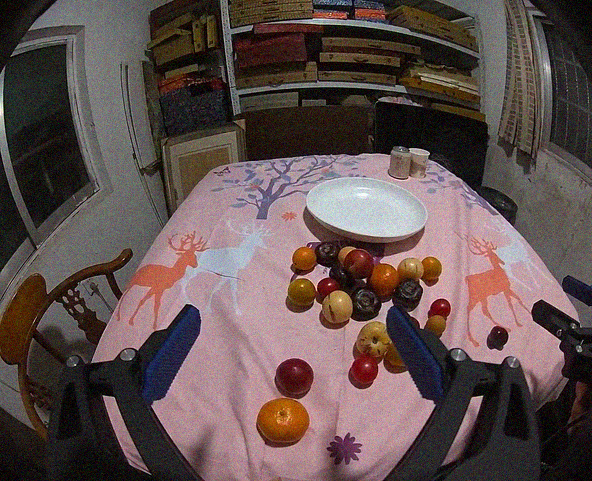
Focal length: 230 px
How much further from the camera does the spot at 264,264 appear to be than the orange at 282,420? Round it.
0.22 m.
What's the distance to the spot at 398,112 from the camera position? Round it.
1.17 m.
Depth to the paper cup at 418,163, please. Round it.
0.59 m.
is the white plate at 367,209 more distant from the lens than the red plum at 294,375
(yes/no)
Yes.
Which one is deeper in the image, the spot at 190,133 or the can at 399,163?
The spot at 190,133.
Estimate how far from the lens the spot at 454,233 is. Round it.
0.38 m.
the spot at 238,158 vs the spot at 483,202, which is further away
The spot at 238,158.
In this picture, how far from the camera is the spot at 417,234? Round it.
0.40 m.
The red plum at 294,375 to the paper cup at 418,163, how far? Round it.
0.67 m.
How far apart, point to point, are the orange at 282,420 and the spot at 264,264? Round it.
0.25 m.
